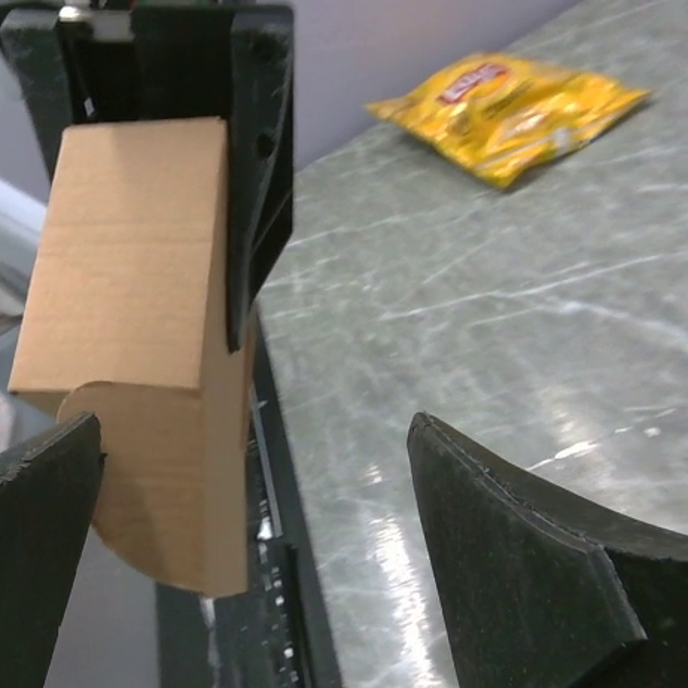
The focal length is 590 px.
Query: 2 cm forward along the gripper axis — would that still leave it short of the box at (122, 341)? Reply YES or NO.
Result: YES
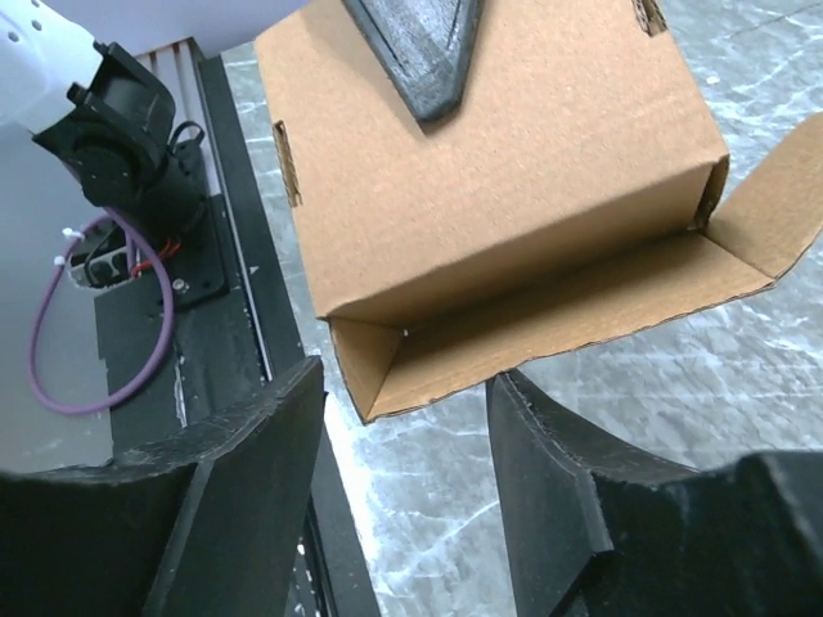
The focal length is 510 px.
Query: 3 cm forward along the gripper axis — would that still leave it short of the box at (535, 228)? Reply YES or NO.
Result: NO
